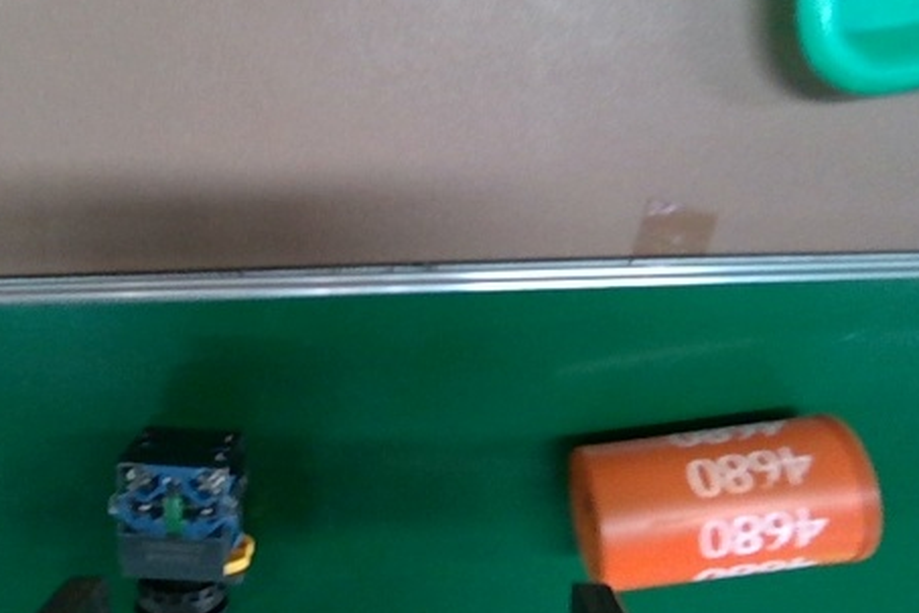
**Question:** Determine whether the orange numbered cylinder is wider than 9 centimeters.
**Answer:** no

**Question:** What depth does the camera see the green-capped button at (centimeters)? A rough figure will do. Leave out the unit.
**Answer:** 23

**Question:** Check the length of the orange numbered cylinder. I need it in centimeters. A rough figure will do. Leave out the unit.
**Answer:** 9

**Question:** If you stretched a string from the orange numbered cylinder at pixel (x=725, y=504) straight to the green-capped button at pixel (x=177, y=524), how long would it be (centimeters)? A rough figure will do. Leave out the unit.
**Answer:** 16

